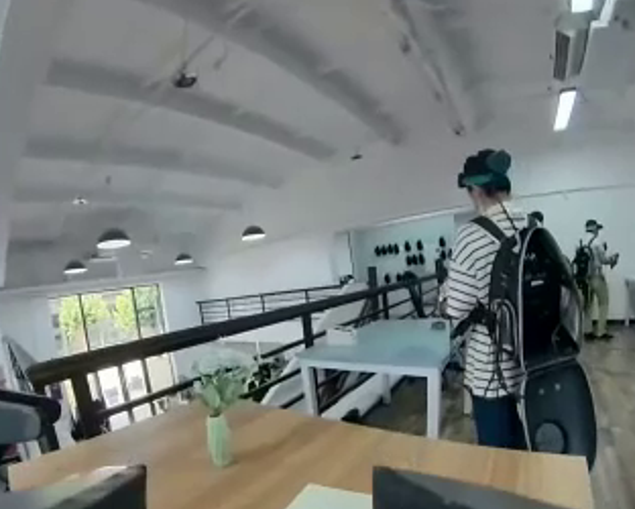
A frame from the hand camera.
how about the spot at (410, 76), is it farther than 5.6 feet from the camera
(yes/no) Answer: yes
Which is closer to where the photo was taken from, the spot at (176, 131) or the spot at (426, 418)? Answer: the spot at (426, 418)
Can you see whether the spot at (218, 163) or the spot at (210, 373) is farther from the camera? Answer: the spot at (218, 163)
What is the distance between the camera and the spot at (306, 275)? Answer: 21.2 feet
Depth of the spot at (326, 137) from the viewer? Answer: 19.1 feet
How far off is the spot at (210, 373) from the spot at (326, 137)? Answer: 19.1 feet
